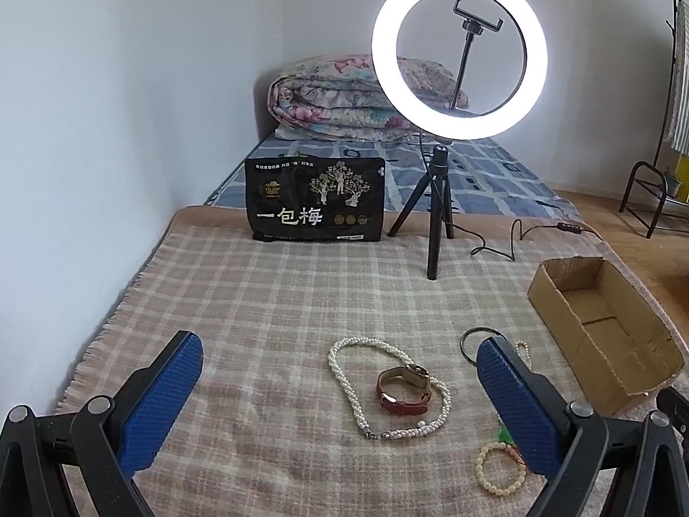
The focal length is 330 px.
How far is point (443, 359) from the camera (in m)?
0.367
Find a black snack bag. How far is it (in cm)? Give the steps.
Location: (303, 197)
Opposite edges: (245, 198), (384, 198)
Span in pixels = 384 - 245 = 139 px
Actual span ≈ 23.5 cm
Distance from the camera = focal length × actual span / span in pixels = 330 × 23.5 / 139 = 55.8 cm
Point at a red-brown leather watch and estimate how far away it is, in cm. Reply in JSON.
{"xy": [414, 374], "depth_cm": 33.4}
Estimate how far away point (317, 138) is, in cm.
119.9
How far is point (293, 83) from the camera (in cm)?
106.8
